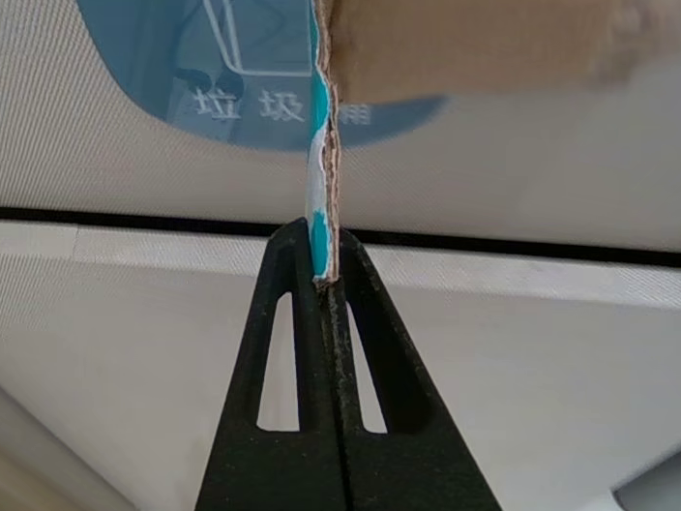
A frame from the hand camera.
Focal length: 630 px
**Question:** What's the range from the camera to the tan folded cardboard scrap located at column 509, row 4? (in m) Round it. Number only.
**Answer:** 0.13

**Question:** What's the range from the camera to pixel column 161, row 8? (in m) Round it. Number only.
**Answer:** 0.15

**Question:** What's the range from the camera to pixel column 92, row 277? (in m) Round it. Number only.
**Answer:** 0.24

